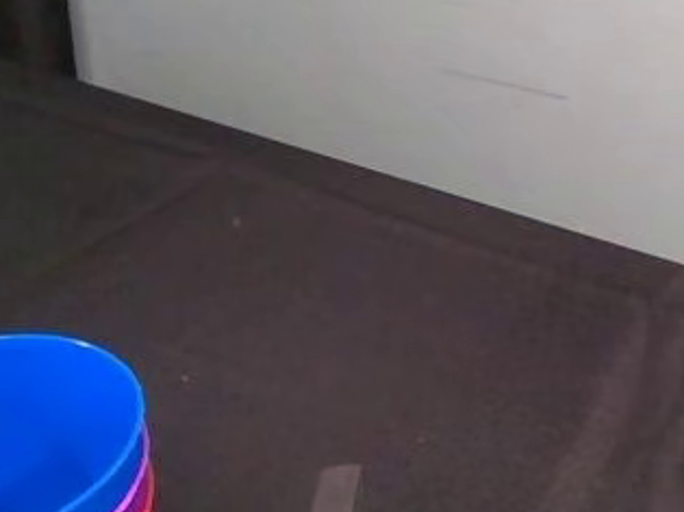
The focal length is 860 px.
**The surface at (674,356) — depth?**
The camera is 37 cm from the surface at (674,356).

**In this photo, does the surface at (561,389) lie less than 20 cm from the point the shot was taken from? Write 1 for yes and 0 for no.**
0

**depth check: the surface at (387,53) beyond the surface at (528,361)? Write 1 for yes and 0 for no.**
1

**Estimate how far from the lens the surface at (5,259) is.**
Depth: 43 cm.

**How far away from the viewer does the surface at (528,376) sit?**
Looks like 36 cm.

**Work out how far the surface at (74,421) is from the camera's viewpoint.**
About 21 cm from the camera.

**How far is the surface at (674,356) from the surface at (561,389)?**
approx 6 cm

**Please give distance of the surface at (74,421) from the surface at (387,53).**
About 65 cm, straight-line.

